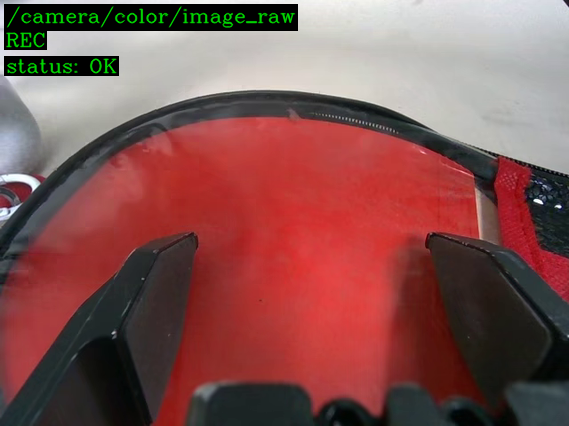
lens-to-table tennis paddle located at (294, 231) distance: 11.5 centimeters.
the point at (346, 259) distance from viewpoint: 10.8 centimeters.
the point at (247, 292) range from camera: 10.2 centimeters.
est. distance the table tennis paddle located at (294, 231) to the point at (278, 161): 3.0 centimeters.
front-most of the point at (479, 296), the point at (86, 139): The point at (479, 296).
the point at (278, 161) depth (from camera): 13.0 centimeters.
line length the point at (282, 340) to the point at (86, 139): 11.6 centimeters.
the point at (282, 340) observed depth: 9.4 centimeters.
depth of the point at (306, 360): 9.1 centimeters.
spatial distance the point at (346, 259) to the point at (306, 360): 3.3 centimeters.
